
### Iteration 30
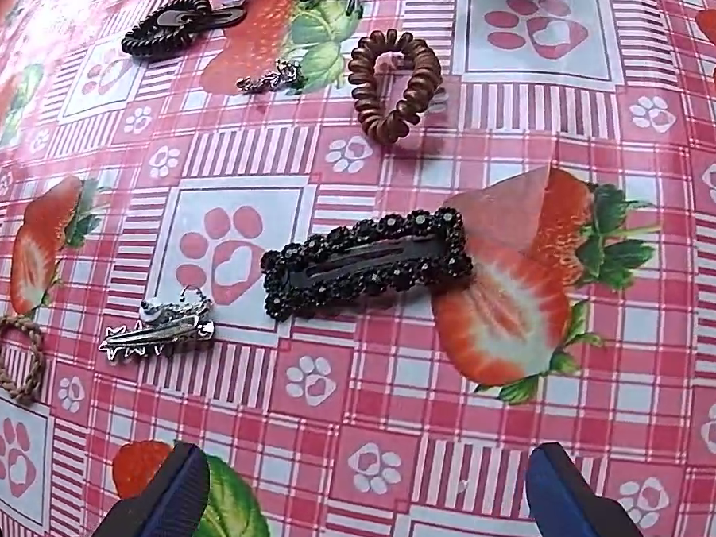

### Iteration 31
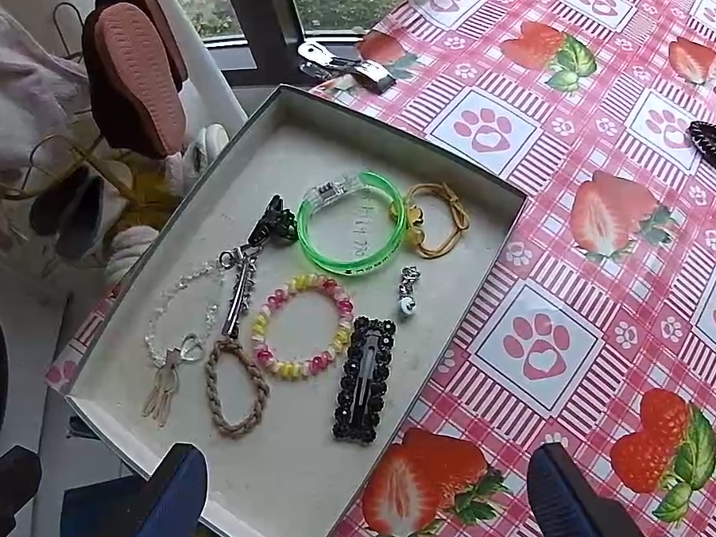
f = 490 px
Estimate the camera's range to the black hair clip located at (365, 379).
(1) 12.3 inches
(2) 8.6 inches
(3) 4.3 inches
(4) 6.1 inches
1
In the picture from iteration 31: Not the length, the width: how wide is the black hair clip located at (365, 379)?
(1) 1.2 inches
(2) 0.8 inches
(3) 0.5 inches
1
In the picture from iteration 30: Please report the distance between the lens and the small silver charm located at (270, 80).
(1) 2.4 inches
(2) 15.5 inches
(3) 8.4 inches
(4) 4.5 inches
3
